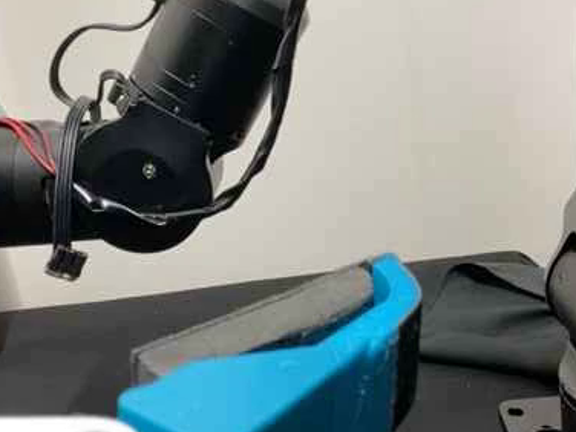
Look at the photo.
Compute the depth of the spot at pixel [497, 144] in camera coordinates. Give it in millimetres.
758 mm
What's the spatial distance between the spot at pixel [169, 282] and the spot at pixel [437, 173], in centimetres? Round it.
33 cm
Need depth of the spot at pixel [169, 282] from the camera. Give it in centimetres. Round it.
80 cm
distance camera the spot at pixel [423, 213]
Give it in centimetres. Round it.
78 cm
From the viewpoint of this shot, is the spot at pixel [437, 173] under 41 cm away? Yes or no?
No
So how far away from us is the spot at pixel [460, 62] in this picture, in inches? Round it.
29 in
